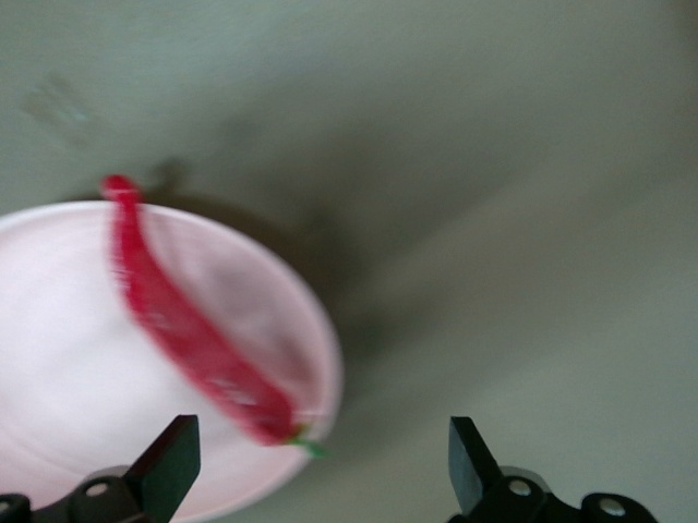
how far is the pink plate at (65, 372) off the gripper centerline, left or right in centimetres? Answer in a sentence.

The TCP must translate sideways to align with the pink plate at (65, 372), by 14.3 cm left.

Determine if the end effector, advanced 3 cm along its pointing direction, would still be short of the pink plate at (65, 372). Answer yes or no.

yes

